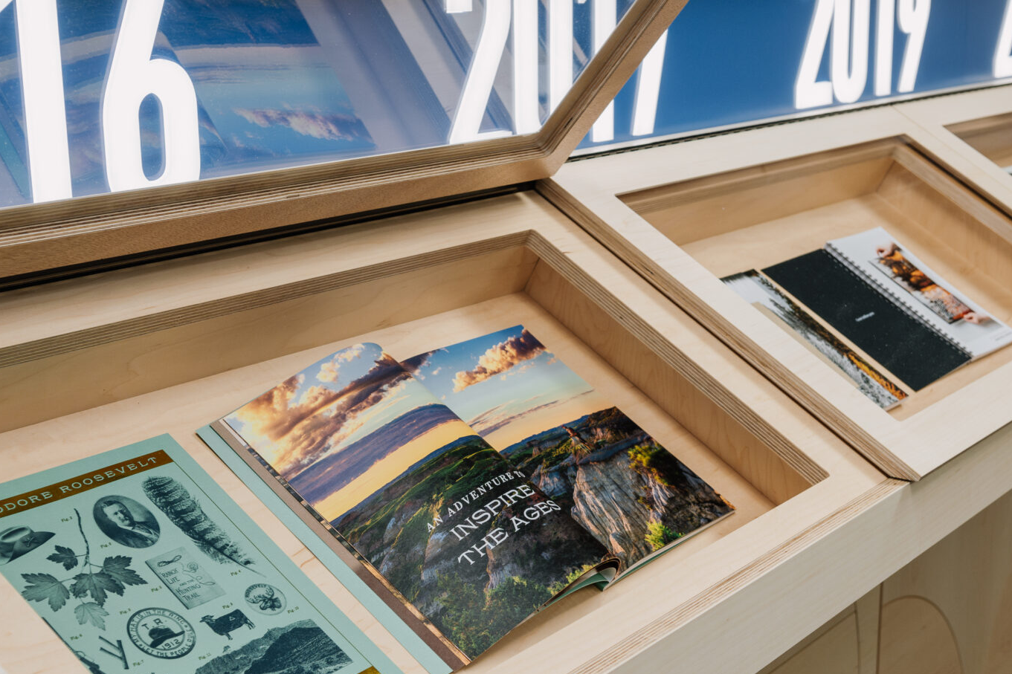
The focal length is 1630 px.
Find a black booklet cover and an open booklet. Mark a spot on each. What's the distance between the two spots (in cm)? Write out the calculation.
Black booklet cover: at (868, 316), depth ≈ 141.6 cm
Open booklet: at (466, 482), depth ≈ 103.6 cm
Offset in the image plane ≈ 33.8 cm
Depth offset = 141.6 - 103.6 = 38.0 cm
Total distance = √(offset in the image plane² + depth offset²) = √(33.8² + 38.0²) = 50.9 cm
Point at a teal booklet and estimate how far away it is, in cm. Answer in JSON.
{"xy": [183, 610], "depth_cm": 90.0}
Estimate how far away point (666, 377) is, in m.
1.195
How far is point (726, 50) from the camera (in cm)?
176.4
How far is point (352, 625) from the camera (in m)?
0.933
